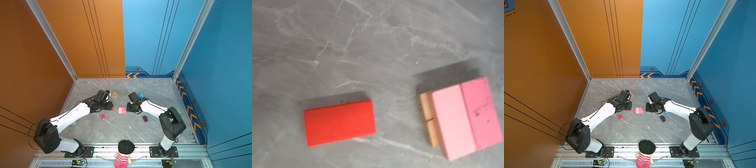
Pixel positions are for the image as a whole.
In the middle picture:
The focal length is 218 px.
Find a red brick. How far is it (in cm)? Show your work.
Location: (340, 122)
Opposite edges: (305, 129), (374, 117)
Apparent span = √((374 - 305)² + (129 - 117)²) = 70 px
True span ≈ 6.0 cm
Distance from the camera = focal length · true span / apparent span = 218 · 6.0 / 70 = 18.7 cm
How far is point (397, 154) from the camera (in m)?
0.217
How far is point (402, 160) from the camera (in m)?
0.217
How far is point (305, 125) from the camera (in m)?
0.189
